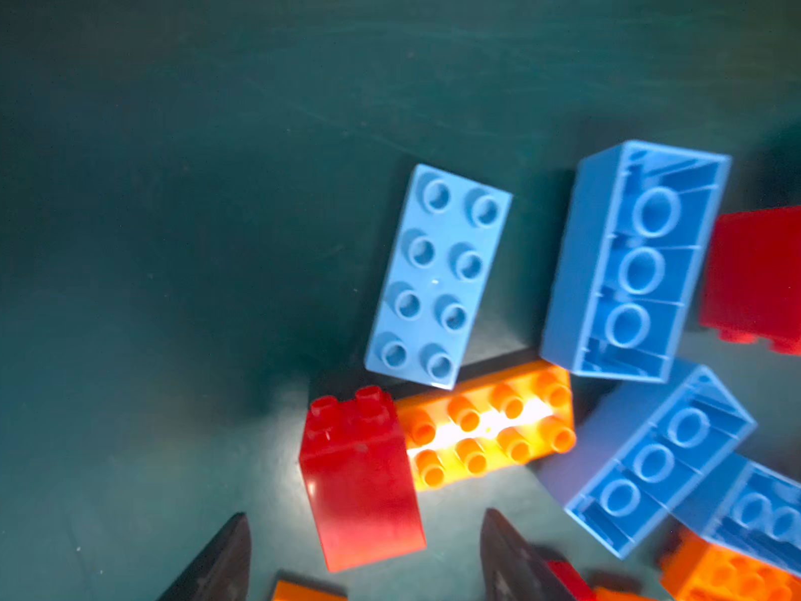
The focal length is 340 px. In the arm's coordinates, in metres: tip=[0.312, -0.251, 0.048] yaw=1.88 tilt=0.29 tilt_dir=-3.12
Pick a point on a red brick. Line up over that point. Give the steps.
Red brick: pixel (359, 485)
Going straight down, the gripper lands at: (364, 502)
Gap right in the picture ≈ -0.001 m
Gap up in the picture ≈ 0.006 m
Picture right, in the arm's axes = (cos(yaw), sin(yaw)) = (cos(1.88), sin(1.88)) = (-0.304, 0.953)
Picture up, in the arm's axes = (-sin(yaw), cos(yaw)) = (-0.953, -0.304)
Move = gap right × picture right + gap up × picture up = -0.001 × (-0.304, 0.953) + 0.006 × (-0.953, -0.304) = (-0.005, -0.003) m
Target = tip + move = (0.312, -0.251) + (-0.005, -0.003) = (0.307, -0.254) m
Distance to move = √((-0.005)² + (-0.003)²) = 0.006 m
Already lined up (within 0.02 m)? 0.006 < 0.02, so yes
